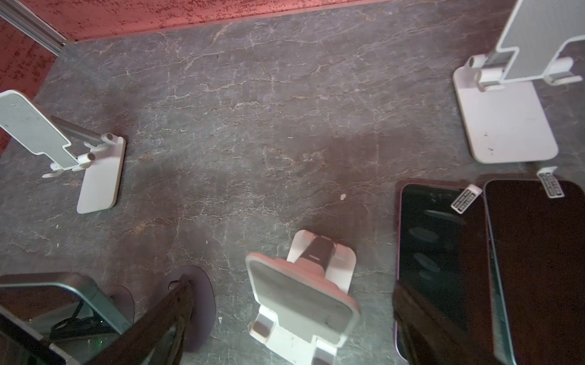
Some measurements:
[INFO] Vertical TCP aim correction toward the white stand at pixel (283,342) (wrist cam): down
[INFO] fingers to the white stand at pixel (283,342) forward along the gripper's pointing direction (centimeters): 5
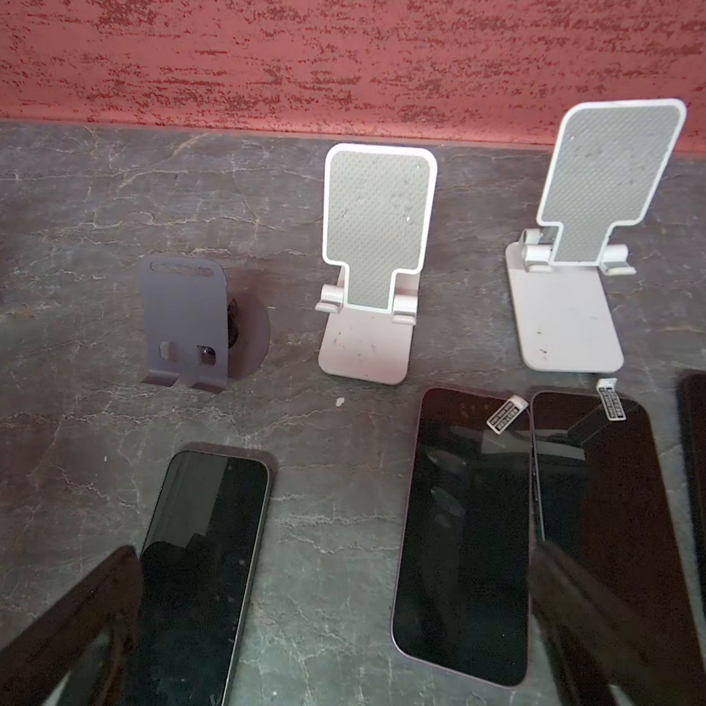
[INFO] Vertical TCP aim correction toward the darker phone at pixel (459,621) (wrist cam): down
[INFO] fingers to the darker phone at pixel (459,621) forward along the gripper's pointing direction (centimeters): 7
